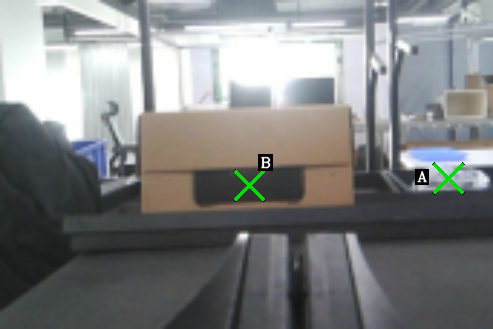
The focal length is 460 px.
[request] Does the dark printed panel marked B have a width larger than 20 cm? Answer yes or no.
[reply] No
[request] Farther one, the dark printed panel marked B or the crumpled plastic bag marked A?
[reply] The crumpled plastic bag
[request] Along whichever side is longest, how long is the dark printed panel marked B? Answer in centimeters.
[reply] ~24 cm
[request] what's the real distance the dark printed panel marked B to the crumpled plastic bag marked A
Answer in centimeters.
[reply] ~99 cm
